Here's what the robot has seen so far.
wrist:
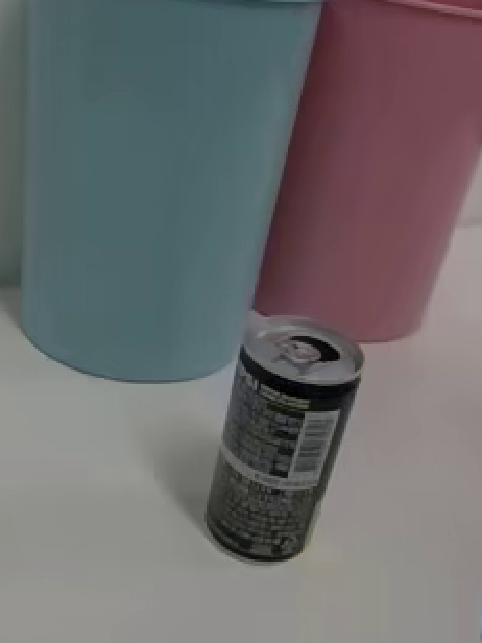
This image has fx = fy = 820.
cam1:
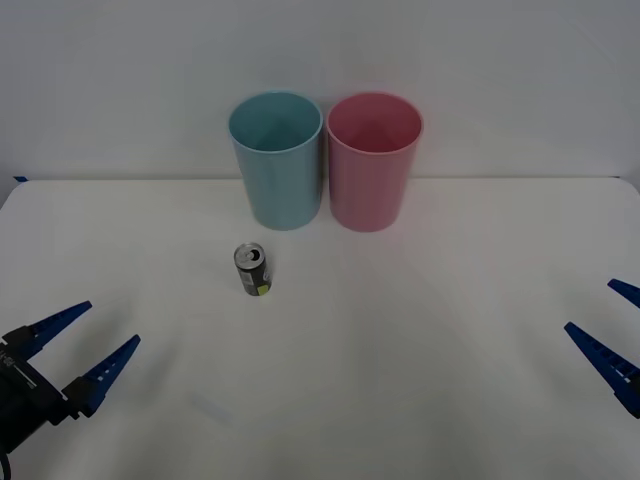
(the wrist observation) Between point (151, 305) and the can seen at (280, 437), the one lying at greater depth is point (151, 305).
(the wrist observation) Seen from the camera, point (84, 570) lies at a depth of 34.9 centimetres.
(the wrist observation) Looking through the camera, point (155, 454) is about 43.6 centimetres away.
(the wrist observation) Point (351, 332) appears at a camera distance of 58.9 centimetres.
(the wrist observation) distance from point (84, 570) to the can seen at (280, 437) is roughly 10.5 centimetres
